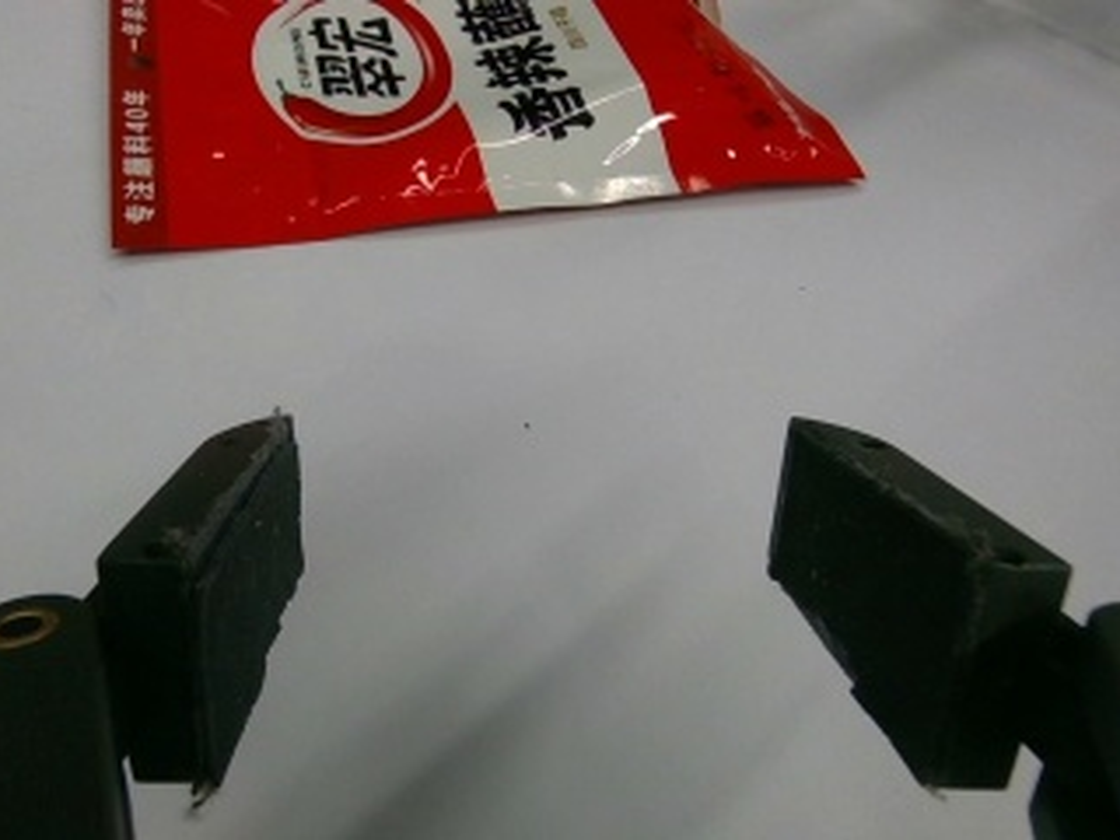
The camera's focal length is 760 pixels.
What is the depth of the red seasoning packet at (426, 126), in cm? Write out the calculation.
Real span: about 22.3 cm
Edges: (113, 126), (831, 126)
Span in the image = 831 - 113 = 718 px
Distance from the camera = focal length * real span / span in the image = 760 * 22.3 / 718 = 23.6 cm
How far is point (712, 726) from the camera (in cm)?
14.1
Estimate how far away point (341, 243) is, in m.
0.205
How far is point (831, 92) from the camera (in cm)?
27.8
